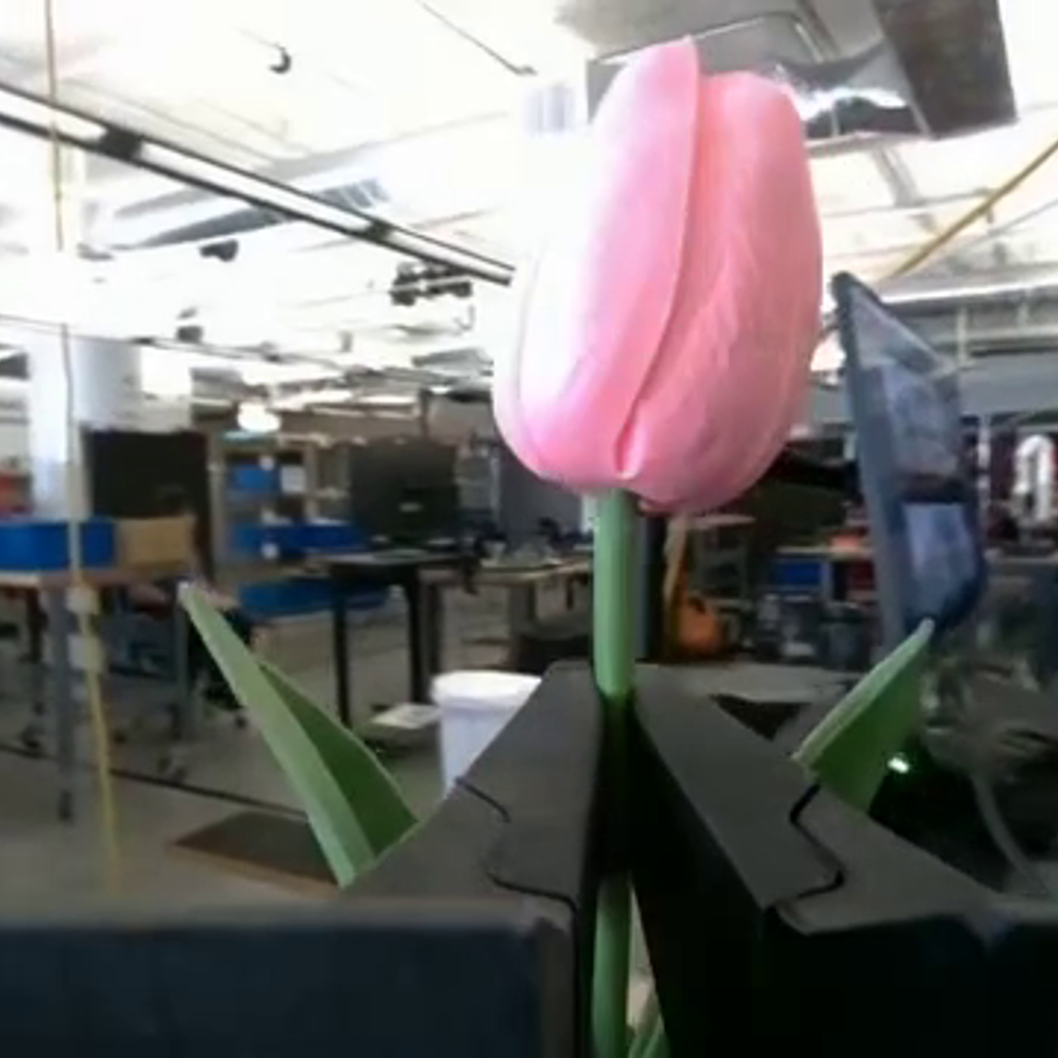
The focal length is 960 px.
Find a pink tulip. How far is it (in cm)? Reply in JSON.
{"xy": [662, 280], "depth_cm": 8.7}
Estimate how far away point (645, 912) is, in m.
0.090
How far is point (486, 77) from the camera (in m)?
3.951
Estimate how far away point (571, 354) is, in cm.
9.0
